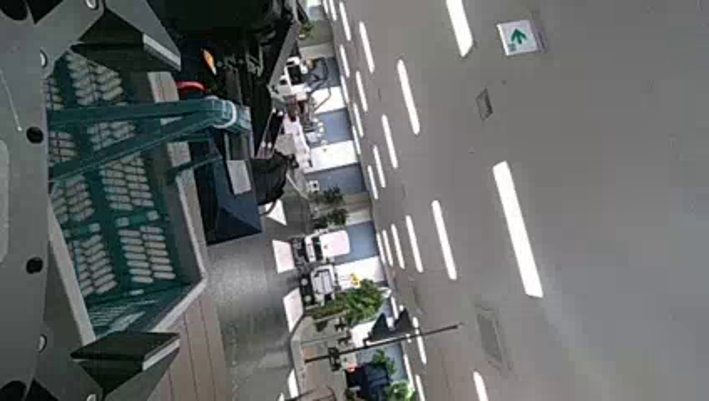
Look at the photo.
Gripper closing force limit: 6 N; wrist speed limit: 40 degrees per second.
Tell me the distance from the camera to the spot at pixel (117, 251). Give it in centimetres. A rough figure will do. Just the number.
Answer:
37
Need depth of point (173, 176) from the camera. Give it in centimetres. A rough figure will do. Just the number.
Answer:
38
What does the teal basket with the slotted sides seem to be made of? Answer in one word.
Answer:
Plastic
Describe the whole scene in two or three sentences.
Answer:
The view is turned on its side and shows a large indoor room with rows of bright strip lights on a pale ceiling. A teal basket with slotted sides is close to the camera on the left, next to dark gripper parts. Green plants, windows and assorted equipment can be seen in the background.
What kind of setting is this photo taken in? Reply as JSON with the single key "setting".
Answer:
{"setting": "indoor office or lab"}
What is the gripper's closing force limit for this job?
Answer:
The gripper's closing force limit is 6 N.
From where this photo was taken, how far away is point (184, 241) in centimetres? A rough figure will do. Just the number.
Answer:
38
